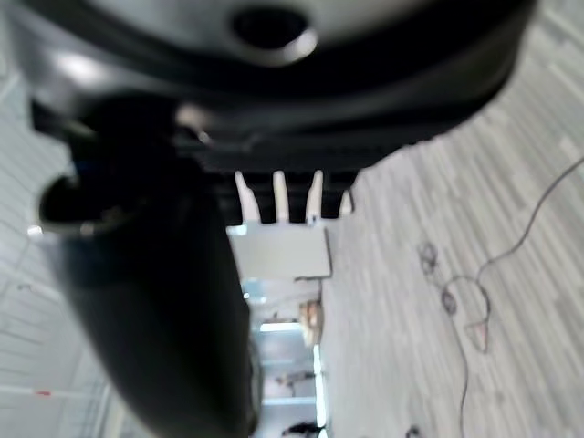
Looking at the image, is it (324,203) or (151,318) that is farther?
(324,203)

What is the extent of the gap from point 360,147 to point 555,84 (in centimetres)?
125.5

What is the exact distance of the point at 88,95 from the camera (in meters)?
0.051

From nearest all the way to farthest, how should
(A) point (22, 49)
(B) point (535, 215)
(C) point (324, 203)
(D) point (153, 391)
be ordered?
(A) point (22, 49) < (D) point (153, 391) < (C) point (324, 203) < (B) point (535, 215)

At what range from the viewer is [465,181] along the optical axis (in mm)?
1352

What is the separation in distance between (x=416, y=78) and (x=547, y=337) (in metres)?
1.292

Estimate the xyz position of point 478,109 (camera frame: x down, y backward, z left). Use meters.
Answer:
(-0.028, -0.065, -0.045)

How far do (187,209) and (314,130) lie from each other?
3.3cm

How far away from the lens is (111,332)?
60 millimetres

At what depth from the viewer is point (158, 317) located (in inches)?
2.42

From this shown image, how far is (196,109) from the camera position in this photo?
5.3cm

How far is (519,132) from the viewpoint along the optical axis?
103.0 centimetres

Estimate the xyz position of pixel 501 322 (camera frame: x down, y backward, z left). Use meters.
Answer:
(0.395, -1.143, -0.876)

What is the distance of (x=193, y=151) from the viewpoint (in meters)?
0.065

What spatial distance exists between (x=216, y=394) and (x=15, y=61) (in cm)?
9.3

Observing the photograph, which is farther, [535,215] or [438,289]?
[438,289]

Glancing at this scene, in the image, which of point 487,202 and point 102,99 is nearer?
point 102,99

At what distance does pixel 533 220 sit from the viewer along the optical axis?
0.983m

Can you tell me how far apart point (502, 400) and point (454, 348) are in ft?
1.113

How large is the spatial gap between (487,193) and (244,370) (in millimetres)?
1432

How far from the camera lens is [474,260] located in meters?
1.296

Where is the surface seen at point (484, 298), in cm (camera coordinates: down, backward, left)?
(32.0, -123.9, -87.4)

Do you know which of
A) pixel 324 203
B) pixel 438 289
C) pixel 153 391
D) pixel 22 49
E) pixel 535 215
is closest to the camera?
pixel 22 49
